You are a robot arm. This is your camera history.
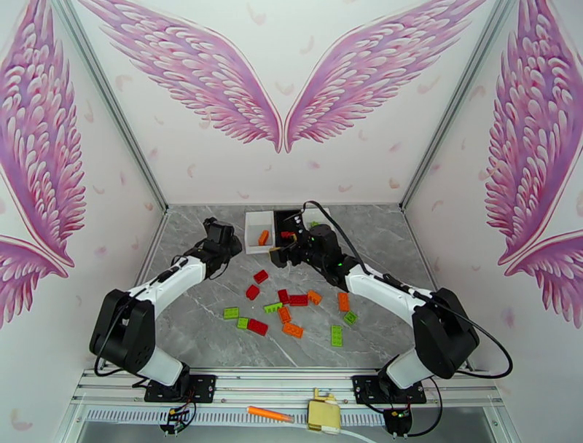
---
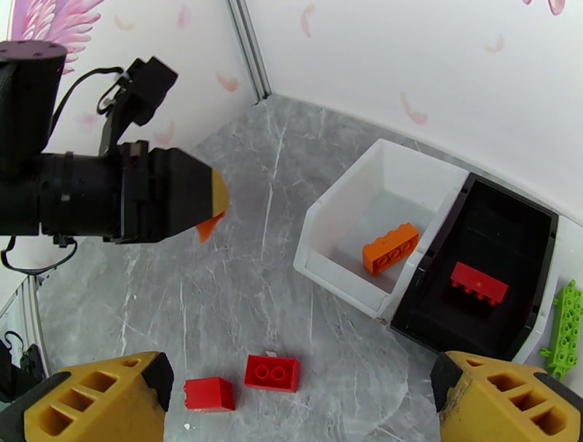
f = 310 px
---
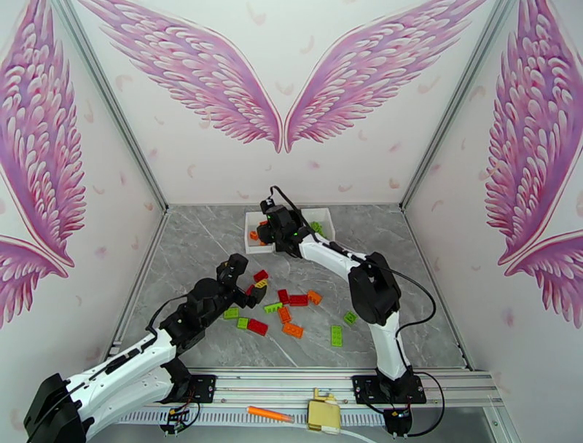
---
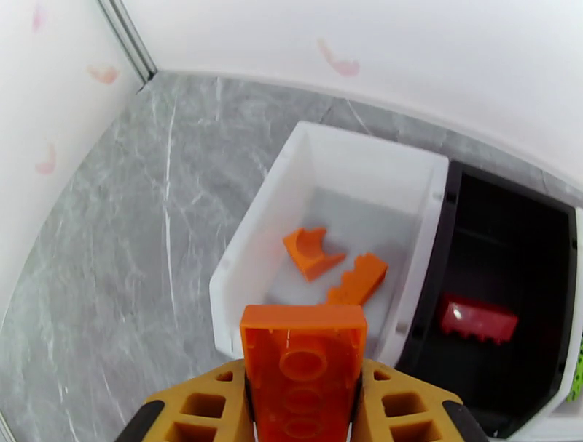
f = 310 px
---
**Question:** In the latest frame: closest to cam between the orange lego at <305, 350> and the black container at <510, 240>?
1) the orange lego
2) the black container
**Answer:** 1

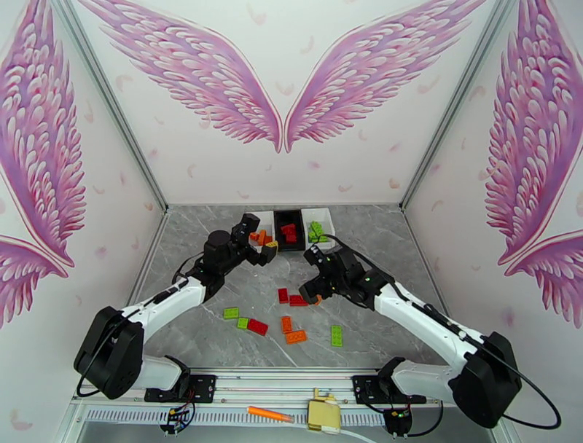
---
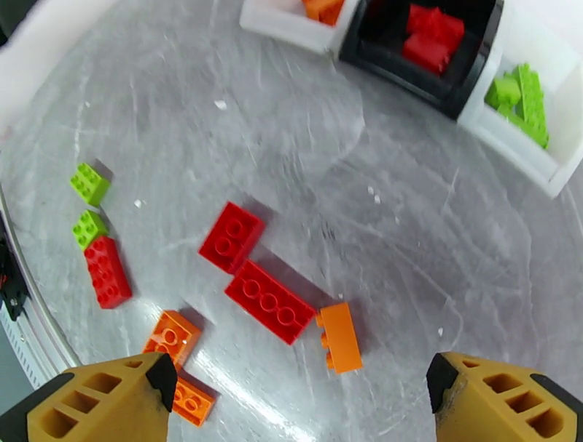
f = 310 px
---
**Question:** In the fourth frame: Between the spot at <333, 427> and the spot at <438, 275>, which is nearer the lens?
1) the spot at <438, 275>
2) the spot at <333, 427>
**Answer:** 2

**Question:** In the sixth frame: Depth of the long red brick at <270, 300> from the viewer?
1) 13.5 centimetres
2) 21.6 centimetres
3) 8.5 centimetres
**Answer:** 2

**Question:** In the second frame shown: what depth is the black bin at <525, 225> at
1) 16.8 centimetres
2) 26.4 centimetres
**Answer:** 2

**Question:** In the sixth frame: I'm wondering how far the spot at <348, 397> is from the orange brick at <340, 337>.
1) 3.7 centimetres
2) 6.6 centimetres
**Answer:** 2

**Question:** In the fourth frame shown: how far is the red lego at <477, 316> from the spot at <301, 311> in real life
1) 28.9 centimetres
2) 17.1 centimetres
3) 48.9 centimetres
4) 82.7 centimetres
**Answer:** 2

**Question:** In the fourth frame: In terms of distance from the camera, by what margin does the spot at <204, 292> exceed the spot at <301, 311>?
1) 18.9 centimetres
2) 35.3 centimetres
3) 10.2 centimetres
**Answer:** 1

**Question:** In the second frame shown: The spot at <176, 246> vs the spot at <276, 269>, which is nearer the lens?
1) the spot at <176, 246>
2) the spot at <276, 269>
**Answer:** 2

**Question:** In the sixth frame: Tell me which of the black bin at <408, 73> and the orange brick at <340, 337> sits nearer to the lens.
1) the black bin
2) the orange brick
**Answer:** 2

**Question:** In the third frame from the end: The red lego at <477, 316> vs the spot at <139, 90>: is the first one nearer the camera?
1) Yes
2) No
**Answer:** 1

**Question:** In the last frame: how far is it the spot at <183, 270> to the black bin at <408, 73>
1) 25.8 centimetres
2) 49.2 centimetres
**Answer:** 1

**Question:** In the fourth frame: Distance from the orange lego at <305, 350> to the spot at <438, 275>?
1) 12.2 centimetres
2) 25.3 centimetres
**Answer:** 1

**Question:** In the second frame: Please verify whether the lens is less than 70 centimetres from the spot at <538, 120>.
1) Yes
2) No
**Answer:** 1

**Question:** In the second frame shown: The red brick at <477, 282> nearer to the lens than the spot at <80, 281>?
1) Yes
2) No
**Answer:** 1

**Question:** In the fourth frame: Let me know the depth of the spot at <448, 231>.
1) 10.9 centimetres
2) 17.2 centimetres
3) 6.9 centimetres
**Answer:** 2

